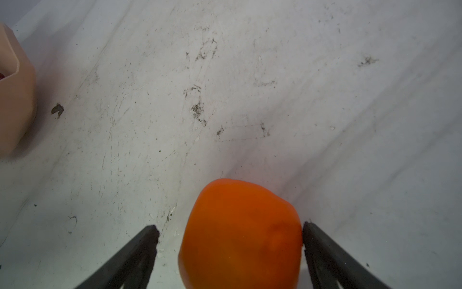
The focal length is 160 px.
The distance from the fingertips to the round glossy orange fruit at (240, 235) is 1.5 centimeters.
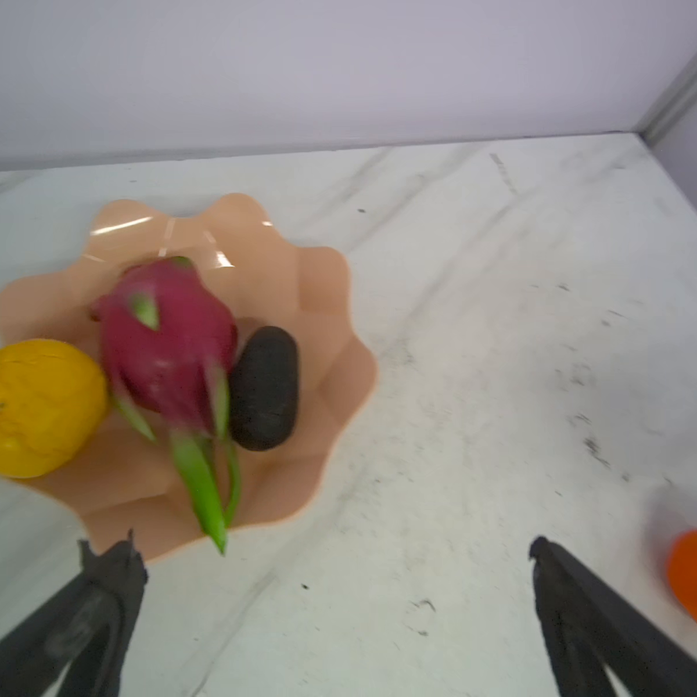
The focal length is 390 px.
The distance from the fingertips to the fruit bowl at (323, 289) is 24.6 centimeters.
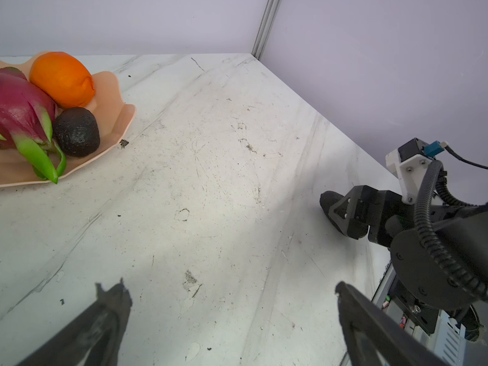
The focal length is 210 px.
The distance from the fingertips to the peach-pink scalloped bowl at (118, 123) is 32.4 centimeters.
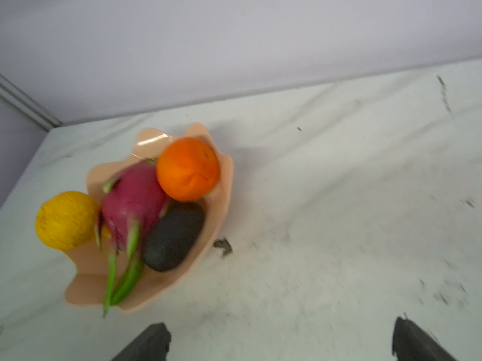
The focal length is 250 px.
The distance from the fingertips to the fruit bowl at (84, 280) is 32.9 centimeters.
